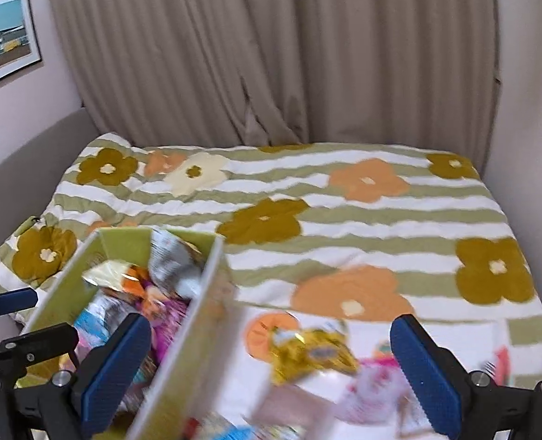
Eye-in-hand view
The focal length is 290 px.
Depth reading at the surface at column 145, row 412? The distance from the camera to the surface at column 145, row 412 is 7.7 inches.
What's the distance from my viewpoint to the flower-patterned quilted bed at column 314, row 207? Write "can't see it" for anything that's not in the picture. From where the picture was taken, the flower-patterned quilted bed at column 314, row 207 is about 33.3 inches away.
